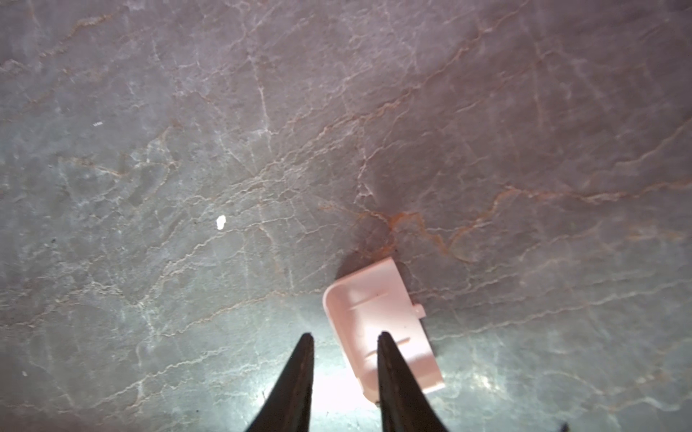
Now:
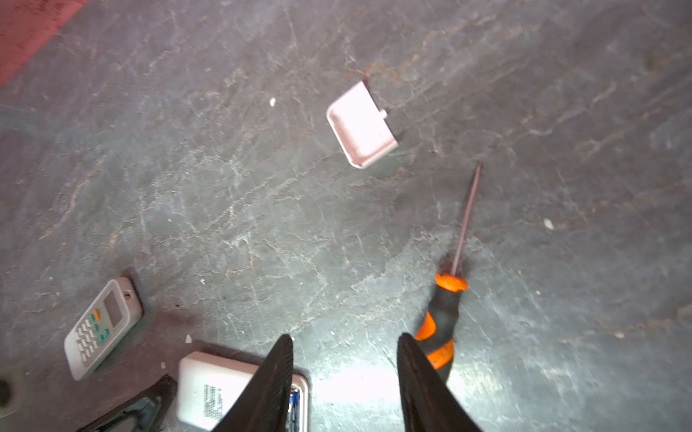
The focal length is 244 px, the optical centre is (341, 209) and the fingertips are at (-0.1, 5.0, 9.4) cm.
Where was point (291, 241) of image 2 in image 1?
out of view
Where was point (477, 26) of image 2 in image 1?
[586, 203]
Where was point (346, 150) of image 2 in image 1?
[348, 358]
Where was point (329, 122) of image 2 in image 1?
[323, 304]
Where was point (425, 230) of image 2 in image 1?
out of view
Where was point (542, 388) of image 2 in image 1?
out of view
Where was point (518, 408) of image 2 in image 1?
out of view
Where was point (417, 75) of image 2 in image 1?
[479, 256]
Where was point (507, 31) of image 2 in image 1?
[633, 228]
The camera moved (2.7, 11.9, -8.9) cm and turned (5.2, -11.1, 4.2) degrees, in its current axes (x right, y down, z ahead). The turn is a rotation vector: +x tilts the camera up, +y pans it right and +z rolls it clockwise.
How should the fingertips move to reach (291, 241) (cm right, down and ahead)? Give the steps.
Match in image 1: out of view, so can't triangulate
Depth: about 21.6 cm
Right of the camera: about -4.4 cm
Down from the camera: about 2.6 cm
Offset = (right, down, depth) - fingertips = (-4.4, 2.6, 21.6) - (-0.1, 5.0, 9.4) = (-4.3, -2.4, 12.2) cm
Between the fingers? no
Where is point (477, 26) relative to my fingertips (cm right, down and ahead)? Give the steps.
Match in image 1: (586, 203)
Lens distortion: small
With the camera's turn undone = (586, 203) rotated by (-5.2, 11.1, -4.2) degrees = (704, 202)
Disparity in x = 704 - 477 = 227 px
Pixels from centre = 704 - 341 = 363 px
Depth = (focal length * move right - pixels from centre * move ahead) / disparity = (244 * 2.7 - 363 * (-8.9)) / 227 = (658.8 - (-3230.7)) / 227 = 3889.5 / 227 = 17.1 cm
Right of the camera: about 9.6 cm
Down from the camera: about -12.1 cm
Offset = (right, down, depth) - fingertips = (9.6, -12.1, 17.1) - (-0.1, 5.0, 9.4) = (9.7, -17.1, 7.7) cm
Between the fingers? no
